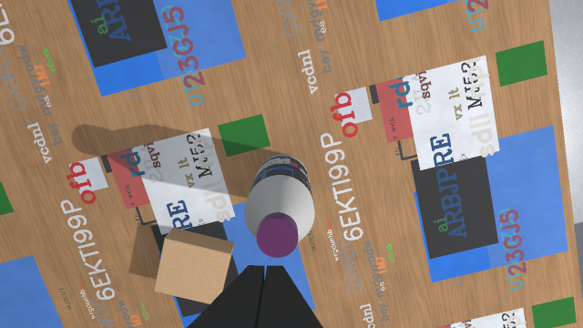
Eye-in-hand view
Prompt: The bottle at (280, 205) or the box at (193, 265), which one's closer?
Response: bottle

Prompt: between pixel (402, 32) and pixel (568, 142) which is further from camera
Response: pixel (568, 142)

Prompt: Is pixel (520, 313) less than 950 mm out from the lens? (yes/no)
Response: yes

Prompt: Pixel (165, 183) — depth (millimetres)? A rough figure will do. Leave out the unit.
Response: 442

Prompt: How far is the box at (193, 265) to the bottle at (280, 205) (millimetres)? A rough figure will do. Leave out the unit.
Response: 186

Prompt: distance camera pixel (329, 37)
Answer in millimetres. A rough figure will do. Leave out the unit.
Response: 408

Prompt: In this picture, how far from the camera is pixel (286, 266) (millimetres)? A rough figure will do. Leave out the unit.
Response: 463

